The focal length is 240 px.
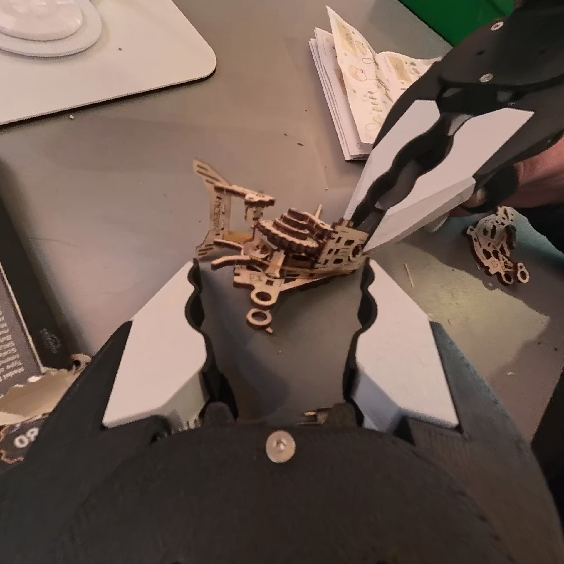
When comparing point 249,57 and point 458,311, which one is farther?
point 249,57

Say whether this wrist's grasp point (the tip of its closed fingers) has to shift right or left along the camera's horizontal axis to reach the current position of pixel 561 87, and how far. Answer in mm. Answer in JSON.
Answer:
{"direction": "right", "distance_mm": 135}

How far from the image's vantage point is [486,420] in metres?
0.057

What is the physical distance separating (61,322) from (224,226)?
0.330 feet

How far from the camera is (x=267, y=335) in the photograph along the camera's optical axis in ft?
0.498

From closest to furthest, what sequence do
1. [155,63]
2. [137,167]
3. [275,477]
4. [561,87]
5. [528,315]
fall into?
[275,477], [561,87], [137,167], [155,63], [528,315]

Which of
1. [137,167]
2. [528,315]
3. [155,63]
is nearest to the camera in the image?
[137,167]

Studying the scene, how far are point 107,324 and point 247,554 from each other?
134 millimetres

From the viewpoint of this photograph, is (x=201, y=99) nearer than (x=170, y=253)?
No

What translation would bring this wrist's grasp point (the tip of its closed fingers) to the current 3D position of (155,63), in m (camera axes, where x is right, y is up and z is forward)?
(-0.103, 0.163, 0.042)

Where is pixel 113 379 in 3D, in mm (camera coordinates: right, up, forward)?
(-47, -27, 67)

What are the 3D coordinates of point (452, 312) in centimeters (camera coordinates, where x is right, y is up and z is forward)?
(14.0, -2.5, 19.4)

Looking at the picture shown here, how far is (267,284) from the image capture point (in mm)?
122

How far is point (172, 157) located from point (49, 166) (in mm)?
73

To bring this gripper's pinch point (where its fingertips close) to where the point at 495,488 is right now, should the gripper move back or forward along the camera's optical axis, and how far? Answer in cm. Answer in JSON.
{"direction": "back", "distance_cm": 10.5}

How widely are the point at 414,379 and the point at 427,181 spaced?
0.378 ft

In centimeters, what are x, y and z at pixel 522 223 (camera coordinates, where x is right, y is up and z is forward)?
(26.0, 6.3, 25.6)

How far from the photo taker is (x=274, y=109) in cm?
21.7

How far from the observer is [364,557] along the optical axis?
3.6 centimetres

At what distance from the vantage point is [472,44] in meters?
0.146

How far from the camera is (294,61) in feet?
0.803

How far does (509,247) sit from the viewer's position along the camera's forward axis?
229 mm

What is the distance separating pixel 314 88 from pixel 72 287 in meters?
0.271

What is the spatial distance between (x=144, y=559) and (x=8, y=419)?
0.099 meters

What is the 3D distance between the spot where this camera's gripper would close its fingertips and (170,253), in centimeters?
7.2

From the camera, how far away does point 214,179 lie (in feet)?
0.418

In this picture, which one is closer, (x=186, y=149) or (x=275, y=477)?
(x=275, y=477)
